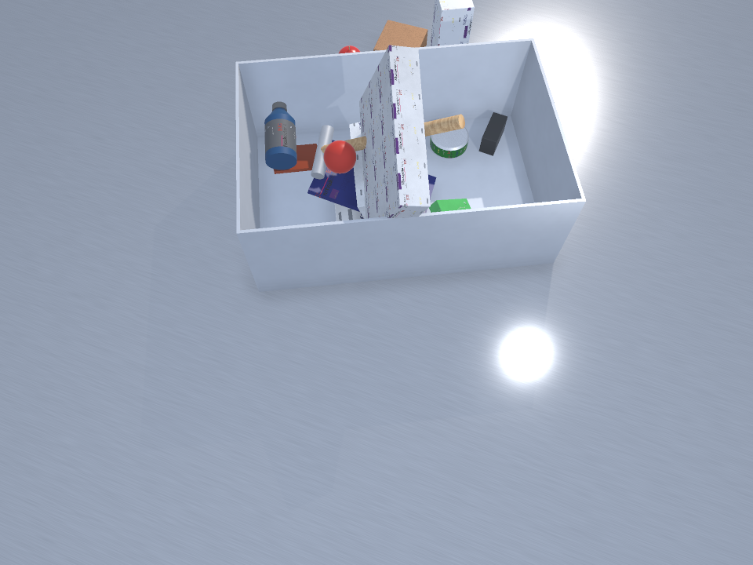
how far apart the box near x=394, y=138 and the can near x=449, y=143
Measure in meters.

0.38

Work out how far the box near x=394, y=138 is from the camera's viewpoint. Measure in meters.

1.00

how far apart the surface at x=345, y=456 and the bottle near x=280, y=138
Measure in meters.

0.61

